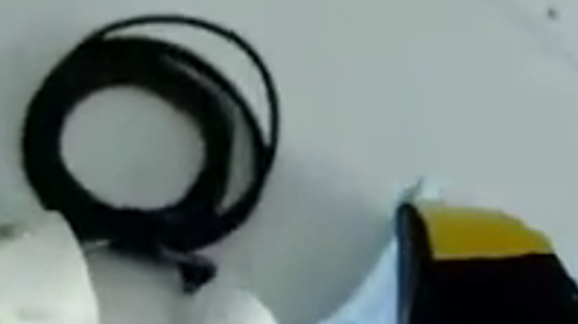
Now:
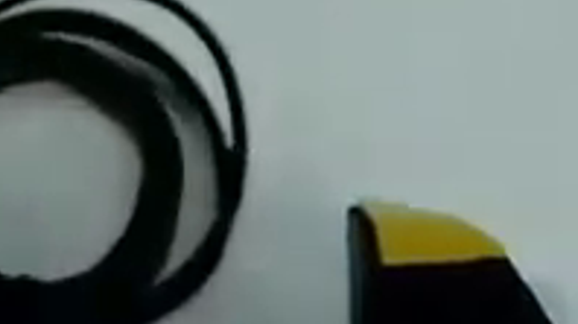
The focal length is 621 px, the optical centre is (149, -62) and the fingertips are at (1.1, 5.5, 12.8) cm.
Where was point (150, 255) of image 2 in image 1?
[214, 197]
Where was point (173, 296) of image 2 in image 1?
[227, 224]
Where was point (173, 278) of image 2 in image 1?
[228, 212]
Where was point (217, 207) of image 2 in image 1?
[254, 171]
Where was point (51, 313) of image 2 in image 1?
[148, 231]
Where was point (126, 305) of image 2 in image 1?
[202, 227]
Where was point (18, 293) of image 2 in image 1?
[124, 217]
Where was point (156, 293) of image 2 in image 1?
[217, 221]
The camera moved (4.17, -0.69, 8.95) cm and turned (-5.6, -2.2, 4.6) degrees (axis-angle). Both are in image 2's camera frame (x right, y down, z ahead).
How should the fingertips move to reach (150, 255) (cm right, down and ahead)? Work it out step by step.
Same point in image 1: (214, 197)
Lens distortion: large, but it mostly cancels out here
Corrected for the turn = (214, 197) rotated by (5.6, 2.2, -4.6) degrees = (253, 123)
Shift in y = 123 - 255 = -132 px
Pixels from centre = 123 - (-62) = 185 px
Depth = (focal length · move down - pixels from centre · move ahead) / shift = (621 · (-0.69) - 185 · 8.95) / (-132) = (-428.49 - 1655.75) / (-132) = -2084.24 / (-132) = 15.8 cm
Right of the camera ≈ 0.0 cm
Down from the camera ≈ 8.9 cm
Offset = (right, down, depth) - fingertips = (0.0, 8.9, 15.8) - (1.1, 5.5, 12.8) = (-1.1, 3.4, 3.0) cm
Would closing now pinch that exact spot? no
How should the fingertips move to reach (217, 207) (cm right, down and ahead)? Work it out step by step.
Same point in image 1: (254, 171)
Lens distortion: large, but it mostly cancels out here
Corrected for the turn = (254, 171) rotated by (5.6, 2.2, -4.6) degrees = (291, 96)
Shift in y = 96 - 207 = -111 px
Pixels from centre = 96 - (-62) = 158 px
Depth = (focal length · move down - pixels from centre · move ahead) / shift = (621 · (-0.69) - 158 · 8.95) / (-111) = (-428.49 - 1414.1) / (-111) = -1842.59 / (-111) = 16.6 cm
Right of the camera ≈ 2.0 cm
Down from the camera ≈ 7.8 cm
Offset = (right, down, depth) - fingertips = (2.0, 7.8, 16.6) - (1.1, 5.5, 12.8) = (0.9, 2.3, 3.8) cm
Would closing now pinch that exact spot? no
